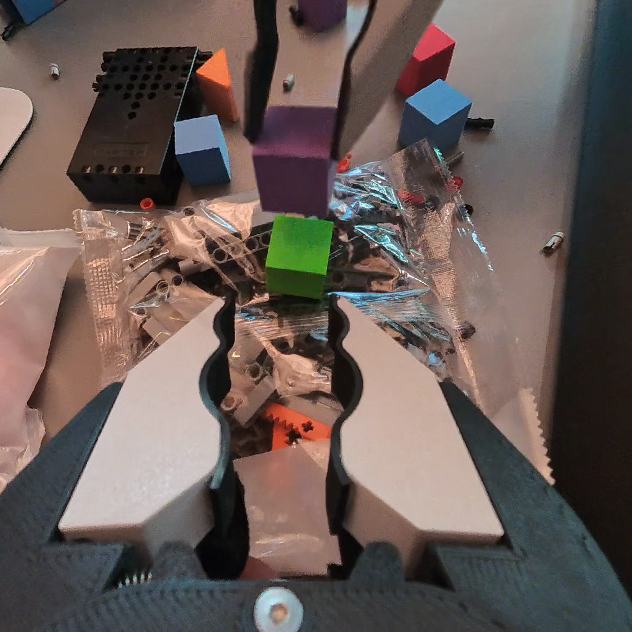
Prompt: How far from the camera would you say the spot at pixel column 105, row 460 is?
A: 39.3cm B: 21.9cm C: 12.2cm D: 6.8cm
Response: D: 6.8cm

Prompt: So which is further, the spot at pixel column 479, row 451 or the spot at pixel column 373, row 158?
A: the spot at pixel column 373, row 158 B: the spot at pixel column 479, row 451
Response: A: the spot at pixel column 373, row 158

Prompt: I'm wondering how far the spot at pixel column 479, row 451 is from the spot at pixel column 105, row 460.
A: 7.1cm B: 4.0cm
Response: A: 7.1cm

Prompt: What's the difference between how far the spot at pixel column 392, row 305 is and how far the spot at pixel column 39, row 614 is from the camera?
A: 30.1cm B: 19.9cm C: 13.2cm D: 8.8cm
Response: C: 13.2cm

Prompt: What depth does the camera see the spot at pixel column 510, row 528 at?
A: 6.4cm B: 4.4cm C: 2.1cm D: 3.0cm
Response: A: 6.4cm

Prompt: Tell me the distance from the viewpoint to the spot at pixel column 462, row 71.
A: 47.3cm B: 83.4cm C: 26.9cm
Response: C: 26.9cm

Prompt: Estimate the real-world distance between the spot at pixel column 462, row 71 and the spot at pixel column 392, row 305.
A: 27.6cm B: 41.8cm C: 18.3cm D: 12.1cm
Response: C: 18.3cm

